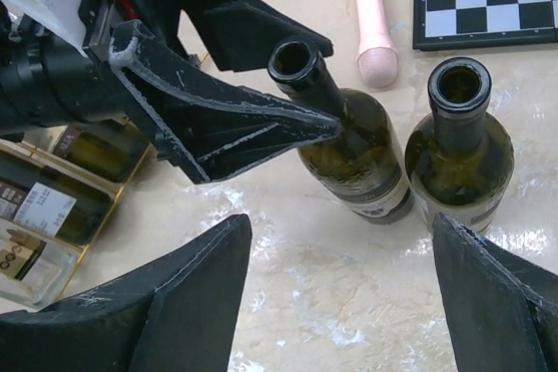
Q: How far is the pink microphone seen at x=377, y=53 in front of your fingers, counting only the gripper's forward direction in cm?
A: Approx. 35.8 cm.
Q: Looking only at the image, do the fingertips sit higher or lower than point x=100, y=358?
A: Higher.
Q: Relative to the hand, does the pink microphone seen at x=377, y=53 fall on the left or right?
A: Right.
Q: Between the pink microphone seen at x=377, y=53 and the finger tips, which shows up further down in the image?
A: The finger tips.
